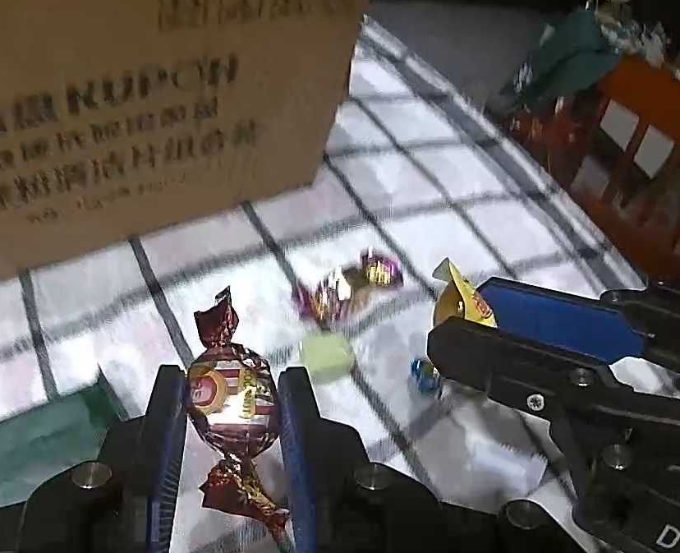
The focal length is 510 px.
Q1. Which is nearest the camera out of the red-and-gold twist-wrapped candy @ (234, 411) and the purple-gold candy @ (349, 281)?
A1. The red-and-gold twist-wrapped candy.

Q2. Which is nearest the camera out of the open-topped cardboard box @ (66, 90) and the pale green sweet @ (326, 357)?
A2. The open-topped cardboard box.

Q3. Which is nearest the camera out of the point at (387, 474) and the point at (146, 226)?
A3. The point at (387, 474).

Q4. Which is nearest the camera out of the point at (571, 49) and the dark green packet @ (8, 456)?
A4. The dark green packet @ (8, 456).

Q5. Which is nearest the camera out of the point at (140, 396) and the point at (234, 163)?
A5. The point at (140, 396).

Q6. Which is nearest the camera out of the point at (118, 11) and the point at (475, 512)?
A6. The point at (475, 512).

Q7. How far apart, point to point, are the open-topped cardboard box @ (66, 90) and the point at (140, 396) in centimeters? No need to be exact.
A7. About 12cm.

